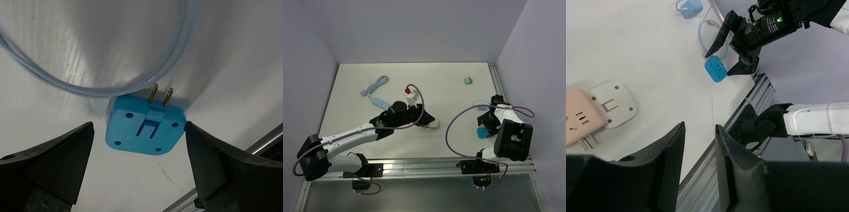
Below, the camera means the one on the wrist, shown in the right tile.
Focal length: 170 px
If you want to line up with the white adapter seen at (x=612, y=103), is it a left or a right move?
left
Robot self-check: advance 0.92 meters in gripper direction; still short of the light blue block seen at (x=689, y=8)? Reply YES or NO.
NO
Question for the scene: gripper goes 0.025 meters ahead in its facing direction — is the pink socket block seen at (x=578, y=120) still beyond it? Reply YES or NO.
YES
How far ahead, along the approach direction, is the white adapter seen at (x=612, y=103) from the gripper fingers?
0.090 meters ahead.
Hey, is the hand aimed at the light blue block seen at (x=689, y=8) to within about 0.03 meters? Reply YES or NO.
NO
